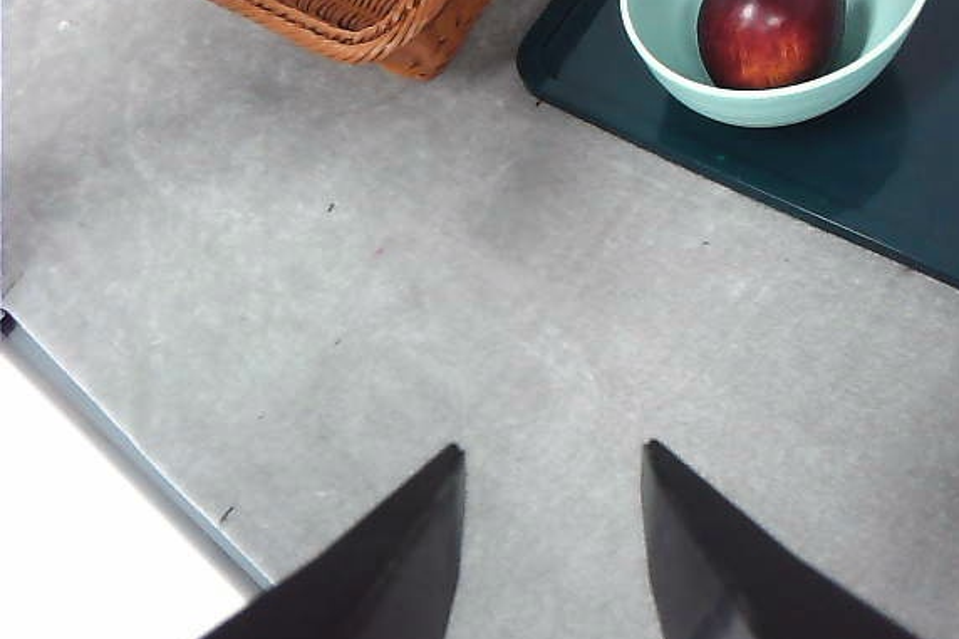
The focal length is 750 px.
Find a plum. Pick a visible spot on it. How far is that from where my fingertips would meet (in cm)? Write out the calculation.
Where the fingertips would meet: at (555, 467), depth ≈ 12.3 cm
Plum: at (772, 10), depth ≈ 29.4 cm
Ahead = object depth − fingertip depth = 29.4 − 12.3 = 17.1 cm
Right of the fingertips ≈ 8.5 cm
Down from the fingertips ≈ -13.6 cm
Distance = √(ahead² + right² + down²) = √(17.1² + 8.5² + (-13.6)²) = 23.4 cm
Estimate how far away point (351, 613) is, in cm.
7.5
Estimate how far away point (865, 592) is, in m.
0.263
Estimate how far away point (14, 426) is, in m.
0.409
